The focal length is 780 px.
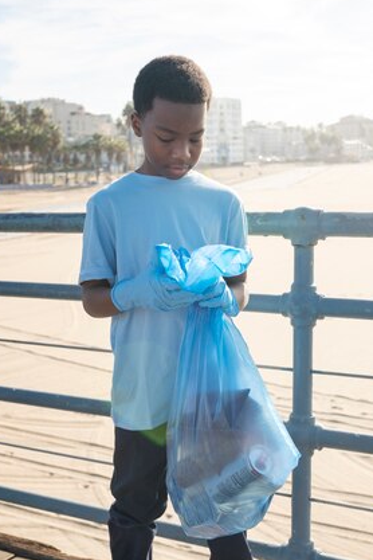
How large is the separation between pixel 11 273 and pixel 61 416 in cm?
987

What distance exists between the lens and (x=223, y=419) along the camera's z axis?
5.77 ft

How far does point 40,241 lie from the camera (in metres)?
21.5

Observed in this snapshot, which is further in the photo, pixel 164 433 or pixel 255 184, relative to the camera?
pixel 255 184

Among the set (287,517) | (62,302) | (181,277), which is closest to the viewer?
(181,277)

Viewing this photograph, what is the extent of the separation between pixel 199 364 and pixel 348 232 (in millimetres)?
553

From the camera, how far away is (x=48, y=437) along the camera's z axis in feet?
20.2

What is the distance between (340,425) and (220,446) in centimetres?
496

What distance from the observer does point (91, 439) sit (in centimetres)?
609

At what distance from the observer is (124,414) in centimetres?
193

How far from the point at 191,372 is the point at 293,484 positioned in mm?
626

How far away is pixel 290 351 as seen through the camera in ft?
30.6

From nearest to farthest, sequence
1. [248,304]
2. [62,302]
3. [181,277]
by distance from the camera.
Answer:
[181,277]
[248,304]
[62,302]

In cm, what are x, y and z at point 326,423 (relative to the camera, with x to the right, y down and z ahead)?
(119, 122, 656)

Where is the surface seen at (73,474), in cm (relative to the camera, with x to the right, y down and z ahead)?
(-78, 135, 541)

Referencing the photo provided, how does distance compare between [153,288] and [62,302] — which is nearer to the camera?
[153,288]

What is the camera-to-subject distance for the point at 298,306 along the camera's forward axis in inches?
83.2

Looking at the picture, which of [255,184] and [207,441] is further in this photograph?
[255,184]

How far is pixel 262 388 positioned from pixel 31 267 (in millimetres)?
15349

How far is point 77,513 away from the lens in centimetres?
253

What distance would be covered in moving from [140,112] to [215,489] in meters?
0.90

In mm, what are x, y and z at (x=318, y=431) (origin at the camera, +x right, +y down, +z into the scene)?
(366, 420, 2137)

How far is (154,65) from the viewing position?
184 cm
